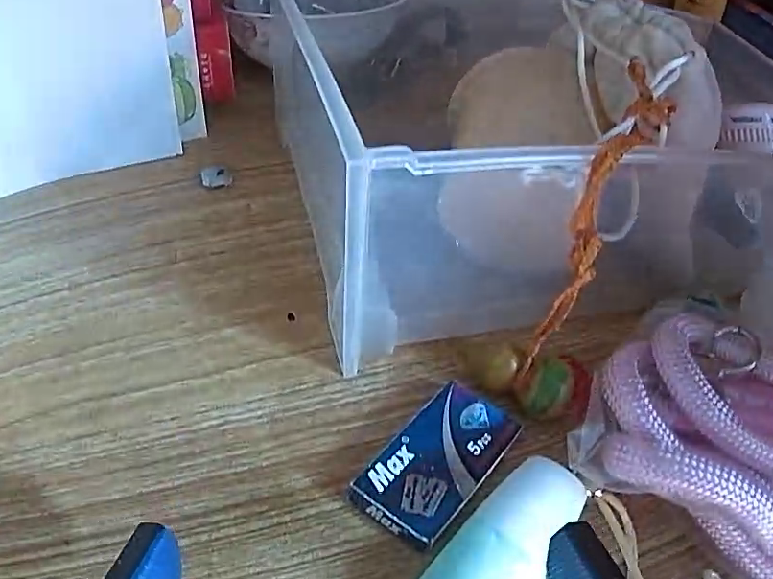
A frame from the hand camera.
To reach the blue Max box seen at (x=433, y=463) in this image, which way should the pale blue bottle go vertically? up
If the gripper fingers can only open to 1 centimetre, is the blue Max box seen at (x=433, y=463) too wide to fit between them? yes
